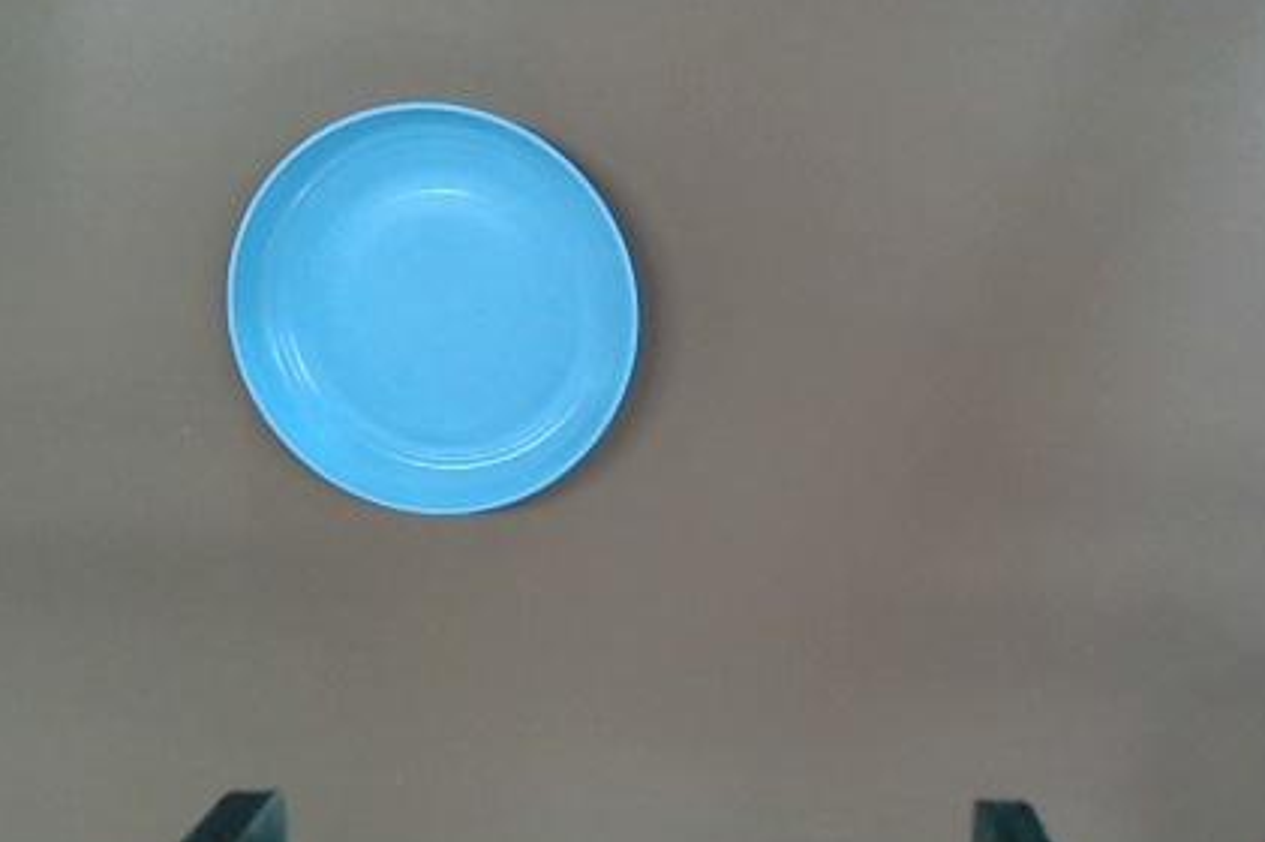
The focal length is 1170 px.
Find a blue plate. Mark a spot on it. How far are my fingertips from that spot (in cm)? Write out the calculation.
Where the fingertips would meet: at (640, 828), depth ≈ 16.4 cm
Blue plate: at (431, 281), depth ≈ 57.8 cm
Forward = object depth - fingertip depth = 57.8 - 16.4 = 41.4 cm
Right of the fingertips ≈ -13.1 cm
Down from the fingertips ≈ -12.1 cm
Total distance = √(forward² + right² + down²) = √(41.4² + (-13.1)² + (-12.1)²) = 45.1 cm
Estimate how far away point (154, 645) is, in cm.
62.5
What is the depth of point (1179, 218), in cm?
56.9
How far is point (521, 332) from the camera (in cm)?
58.2
